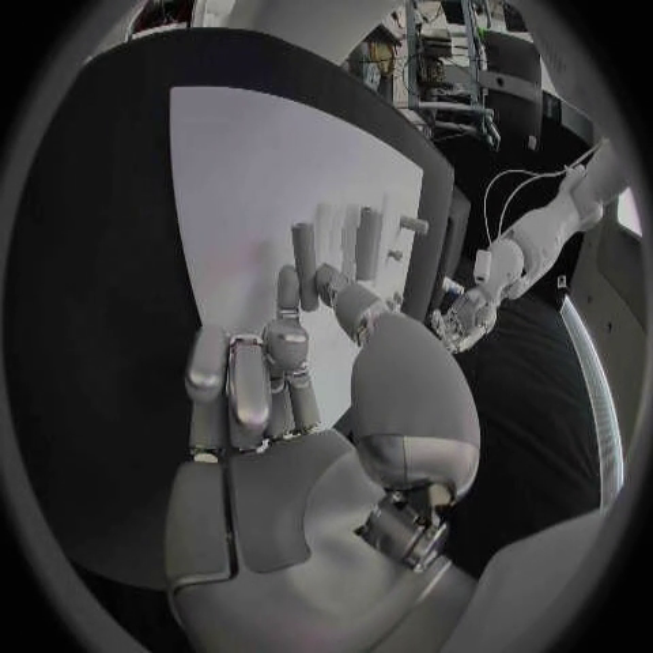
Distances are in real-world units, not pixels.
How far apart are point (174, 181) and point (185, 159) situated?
12 mm

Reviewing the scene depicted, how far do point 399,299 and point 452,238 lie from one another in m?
0.836

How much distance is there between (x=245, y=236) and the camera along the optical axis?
0.373 ft

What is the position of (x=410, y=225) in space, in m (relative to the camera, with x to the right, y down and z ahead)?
(0.135, -0.121, 0.243)

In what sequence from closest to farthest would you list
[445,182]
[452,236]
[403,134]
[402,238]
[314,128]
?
1. [314,128]
2. [403,134]
3. [402,238]
4. [445,182]
5. [452,236]

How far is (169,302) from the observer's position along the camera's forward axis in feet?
0.308

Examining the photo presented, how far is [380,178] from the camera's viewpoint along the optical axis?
194 mm

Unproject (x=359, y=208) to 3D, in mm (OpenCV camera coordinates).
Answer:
(43, -104, 186)

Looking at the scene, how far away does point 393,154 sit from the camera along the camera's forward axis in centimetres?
19.8

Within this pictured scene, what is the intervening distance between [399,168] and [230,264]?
25.5 cm

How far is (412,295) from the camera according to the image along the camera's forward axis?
18.38 inches

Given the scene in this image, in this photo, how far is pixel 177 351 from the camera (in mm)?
107

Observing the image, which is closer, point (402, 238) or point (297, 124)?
point (297, 124)

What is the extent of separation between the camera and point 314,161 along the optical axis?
12.8 centimetres

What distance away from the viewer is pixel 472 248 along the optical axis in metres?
2.090

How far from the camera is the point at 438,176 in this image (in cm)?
36.8

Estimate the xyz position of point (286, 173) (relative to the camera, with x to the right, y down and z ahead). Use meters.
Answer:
(-0.026, -0.090, 0.117)

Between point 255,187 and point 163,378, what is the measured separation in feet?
0.427

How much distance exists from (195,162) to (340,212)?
123 mm

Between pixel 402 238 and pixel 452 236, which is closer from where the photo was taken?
pixel 402 238

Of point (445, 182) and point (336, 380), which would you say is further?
point (445, 182)

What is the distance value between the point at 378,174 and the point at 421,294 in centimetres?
43.3

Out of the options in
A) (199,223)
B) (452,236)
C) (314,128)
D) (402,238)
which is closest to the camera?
(199,223)
